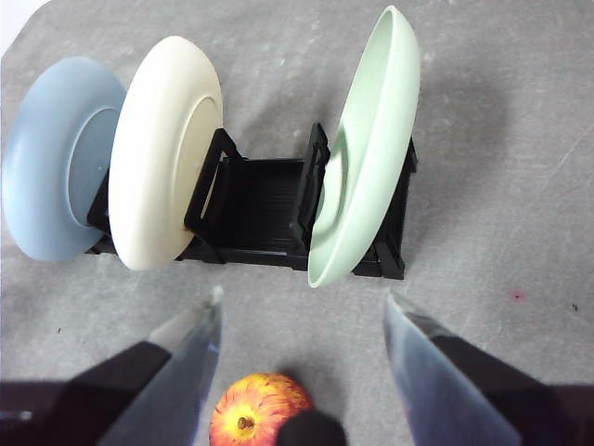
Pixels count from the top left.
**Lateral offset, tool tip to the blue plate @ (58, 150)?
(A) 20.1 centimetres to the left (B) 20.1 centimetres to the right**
A

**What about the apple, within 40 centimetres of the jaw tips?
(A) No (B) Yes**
B

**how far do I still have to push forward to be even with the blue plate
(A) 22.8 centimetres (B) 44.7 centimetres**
A

